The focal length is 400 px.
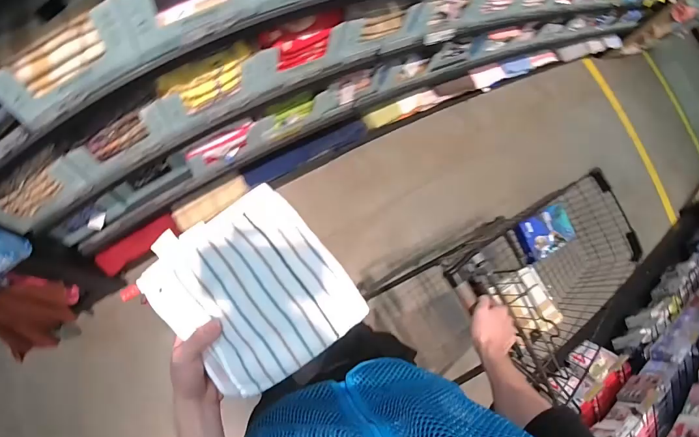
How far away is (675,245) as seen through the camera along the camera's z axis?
1987 mm

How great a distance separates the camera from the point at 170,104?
2.215 feet

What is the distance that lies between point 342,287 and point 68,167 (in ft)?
1.951

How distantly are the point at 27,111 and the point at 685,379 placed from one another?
1847mm

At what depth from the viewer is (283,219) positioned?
0.412m

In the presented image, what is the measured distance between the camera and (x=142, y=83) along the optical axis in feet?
1.919

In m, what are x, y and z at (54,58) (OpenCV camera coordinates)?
(-0.389, -0.244, 0.407)

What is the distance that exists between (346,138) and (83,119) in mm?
1039

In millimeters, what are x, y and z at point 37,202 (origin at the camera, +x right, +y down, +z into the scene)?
(-607, -61, 615)

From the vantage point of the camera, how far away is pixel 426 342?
1.540m

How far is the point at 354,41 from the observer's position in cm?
85.1

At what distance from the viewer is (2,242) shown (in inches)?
20.41

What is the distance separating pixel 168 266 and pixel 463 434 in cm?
32.7

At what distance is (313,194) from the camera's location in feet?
4.979

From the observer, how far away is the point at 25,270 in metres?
0.797

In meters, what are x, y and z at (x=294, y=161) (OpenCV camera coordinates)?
(-0.192, -0.206, 1.412)

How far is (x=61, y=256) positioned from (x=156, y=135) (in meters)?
0.548
